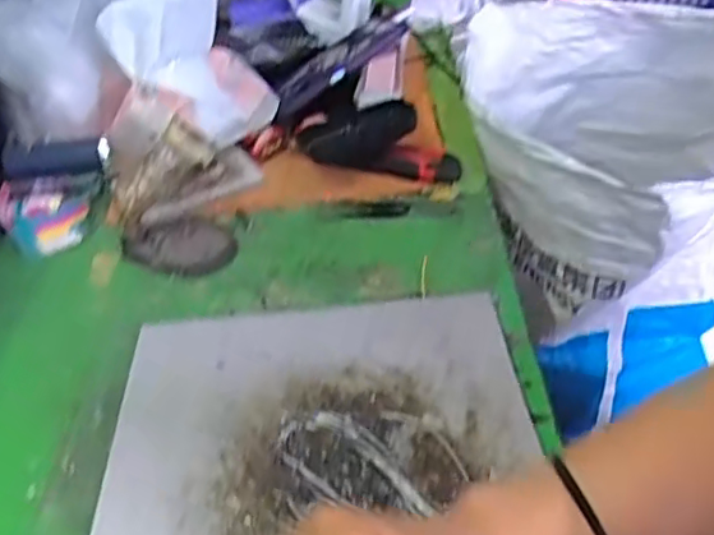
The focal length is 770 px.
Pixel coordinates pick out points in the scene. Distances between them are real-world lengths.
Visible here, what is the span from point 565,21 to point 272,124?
36.9cm

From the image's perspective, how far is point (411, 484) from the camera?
1.438 ft

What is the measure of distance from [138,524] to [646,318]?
0.521 meters

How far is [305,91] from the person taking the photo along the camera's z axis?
814mm

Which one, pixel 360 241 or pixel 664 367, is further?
pixel 664 367

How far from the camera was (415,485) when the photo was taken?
0.438 meters

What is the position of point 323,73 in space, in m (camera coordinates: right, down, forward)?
(-0.035, -0.205, 0.809)

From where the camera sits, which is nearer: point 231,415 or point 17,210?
point 231,415

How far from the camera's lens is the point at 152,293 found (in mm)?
618

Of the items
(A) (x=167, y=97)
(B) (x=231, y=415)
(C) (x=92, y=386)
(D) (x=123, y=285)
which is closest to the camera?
(B) (x=231, y=415)

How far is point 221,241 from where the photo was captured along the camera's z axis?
0.670m

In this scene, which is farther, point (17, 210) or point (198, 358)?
point (17, 210)

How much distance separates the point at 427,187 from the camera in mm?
695

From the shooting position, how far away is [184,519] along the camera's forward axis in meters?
0.431

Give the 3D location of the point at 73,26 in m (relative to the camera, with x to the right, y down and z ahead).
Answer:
(-0.268, -0.228, 0.729)

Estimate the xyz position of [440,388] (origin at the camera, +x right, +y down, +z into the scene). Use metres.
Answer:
(0.053, 0.078, 0.494)

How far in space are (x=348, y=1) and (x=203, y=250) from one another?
0.415 meters

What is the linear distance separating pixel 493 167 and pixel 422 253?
0.134 metres

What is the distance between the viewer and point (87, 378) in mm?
545

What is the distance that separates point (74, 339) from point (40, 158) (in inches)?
7.93

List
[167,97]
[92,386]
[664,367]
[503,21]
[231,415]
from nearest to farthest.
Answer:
[231,415] < [92,386] < [167,97] < [664,367] < [503,21]

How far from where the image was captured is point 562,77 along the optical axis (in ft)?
3.035

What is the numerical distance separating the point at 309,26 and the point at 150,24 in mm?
281
